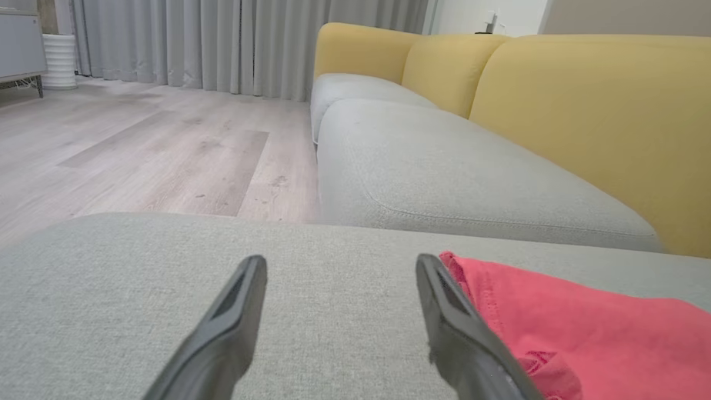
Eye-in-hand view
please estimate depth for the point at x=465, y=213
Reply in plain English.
Measured from the camera, the point at x=465, y=213 is 23.1 in away.
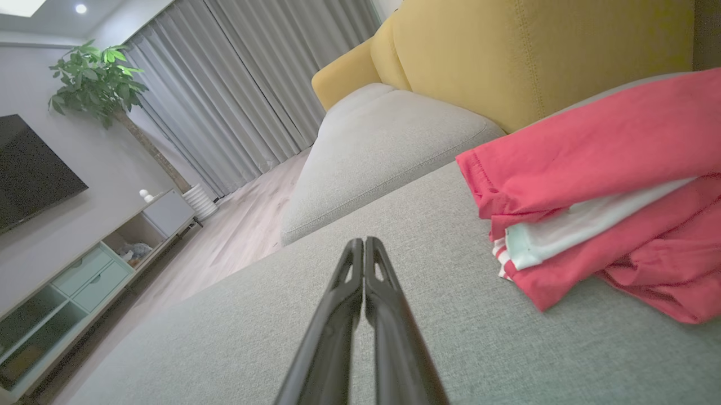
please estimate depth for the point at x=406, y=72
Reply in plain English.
Measured from the camera, the point at x=406, y=72 is 55.1 in away.
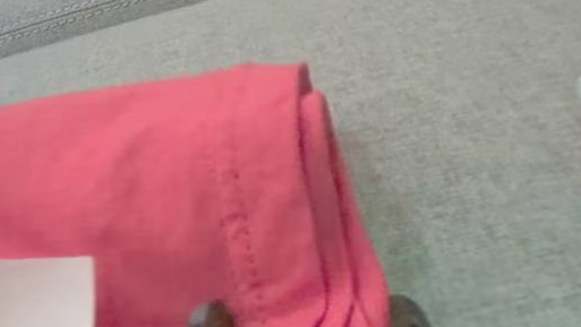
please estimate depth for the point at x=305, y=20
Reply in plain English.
Measured from the camera, the point at x=305, y=20 is 8.1 in away.
